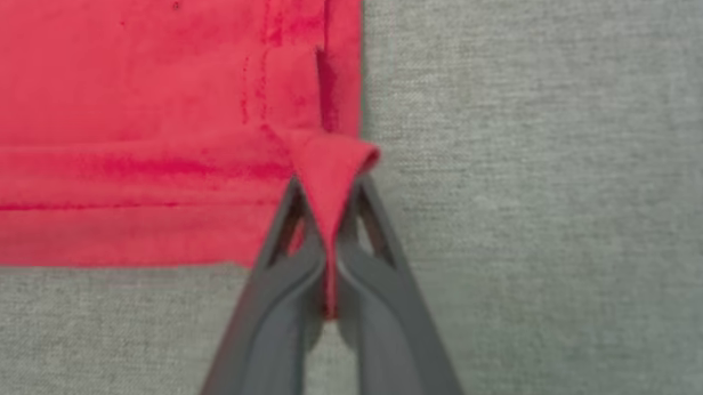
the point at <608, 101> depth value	14.7 centimeters.
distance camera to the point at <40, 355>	15.9 centimeters.
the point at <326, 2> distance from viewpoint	15.9 centimeters.
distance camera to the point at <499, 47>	15.4 centimeters.
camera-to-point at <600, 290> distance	14.0 centimeters.
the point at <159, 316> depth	15.5 centimeters.
